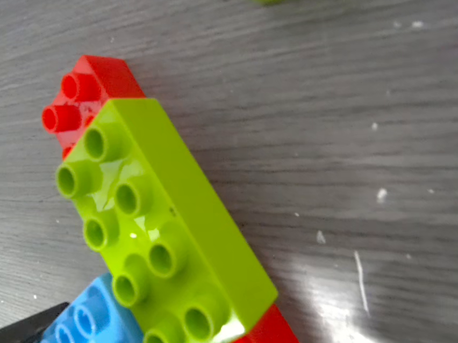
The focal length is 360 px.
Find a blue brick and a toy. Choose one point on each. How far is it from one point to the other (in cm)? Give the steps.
Blue brick: pixel (94, 326), depth ~ 10.2 cm
Toy: pixel (195, 287), depth ~ 9.3 cm
Gap in the image plane ~ 3.2 cm
Depth gap = 10.2 - 9.3 = 0.9 cm
Distance = sqrt(gap in the image plane**2 + depth gap**2) = sqrt(3.2**2 + 0.9**2) = 3.3 cm
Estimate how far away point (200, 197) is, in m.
0.107
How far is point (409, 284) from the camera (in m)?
0.099
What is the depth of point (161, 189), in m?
0.099
